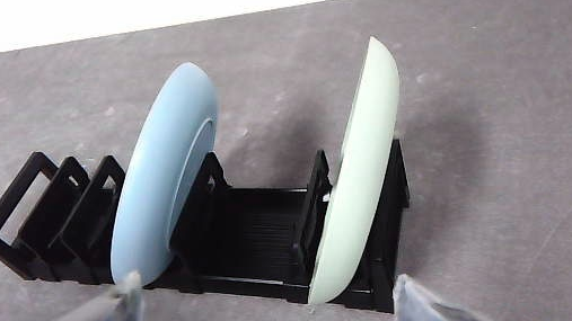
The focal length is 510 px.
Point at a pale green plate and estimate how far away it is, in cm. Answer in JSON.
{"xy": [354, 174], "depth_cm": 28.6}
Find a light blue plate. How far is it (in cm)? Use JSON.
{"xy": [161, 171], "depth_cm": 35.5}
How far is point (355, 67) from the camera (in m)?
0.622
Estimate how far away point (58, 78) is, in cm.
83.7
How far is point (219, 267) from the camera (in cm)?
48.2
